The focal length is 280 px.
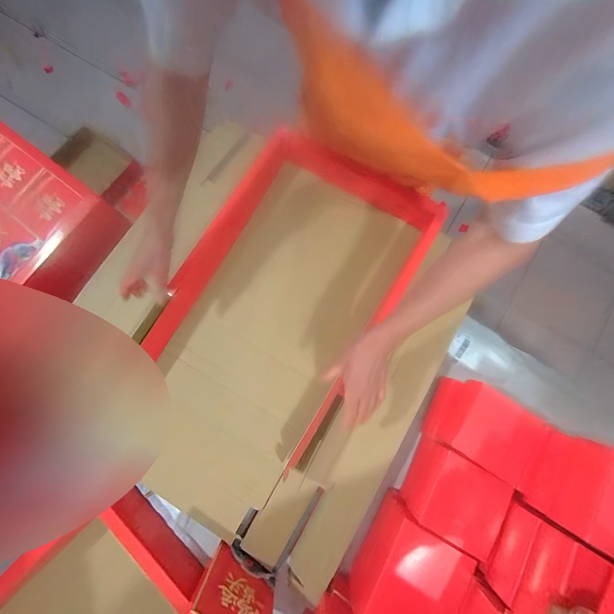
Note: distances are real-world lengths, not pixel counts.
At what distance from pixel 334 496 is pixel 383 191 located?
599mm

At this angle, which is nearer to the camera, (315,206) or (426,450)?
(426,450)

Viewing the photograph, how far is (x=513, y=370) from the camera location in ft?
1.938

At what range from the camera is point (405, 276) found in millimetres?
518

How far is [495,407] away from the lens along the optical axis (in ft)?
1.535

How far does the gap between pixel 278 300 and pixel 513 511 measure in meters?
0.536

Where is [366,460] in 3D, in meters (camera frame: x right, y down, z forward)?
(0.111, 0.287, 0.516)

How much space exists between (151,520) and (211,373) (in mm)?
280

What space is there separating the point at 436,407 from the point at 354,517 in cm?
25.2

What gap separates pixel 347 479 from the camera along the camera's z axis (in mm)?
513

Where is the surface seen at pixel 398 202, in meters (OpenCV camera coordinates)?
(0.192, -0.218, 0.579)

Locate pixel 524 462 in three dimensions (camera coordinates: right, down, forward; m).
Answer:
(0.357, 0.256, 0.454)

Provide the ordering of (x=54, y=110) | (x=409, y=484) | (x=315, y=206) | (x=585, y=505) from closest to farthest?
1. (x=585, y=505)
2. (x=409, y=484)
3. (x=315, y=206)
4. (x=54, y=110)

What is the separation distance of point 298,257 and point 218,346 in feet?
0.833

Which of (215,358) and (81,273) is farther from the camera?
(81,273)

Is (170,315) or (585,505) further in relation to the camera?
(170,315)

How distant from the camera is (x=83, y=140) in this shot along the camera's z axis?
0.954 meters

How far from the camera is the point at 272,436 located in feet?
1.781

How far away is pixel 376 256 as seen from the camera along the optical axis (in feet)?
1.969

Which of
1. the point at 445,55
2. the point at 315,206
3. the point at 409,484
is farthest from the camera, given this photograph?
the point at 315,206

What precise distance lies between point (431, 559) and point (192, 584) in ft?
1.355

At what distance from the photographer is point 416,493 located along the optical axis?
1.535ft

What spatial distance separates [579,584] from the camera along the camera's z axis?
0.313 meters
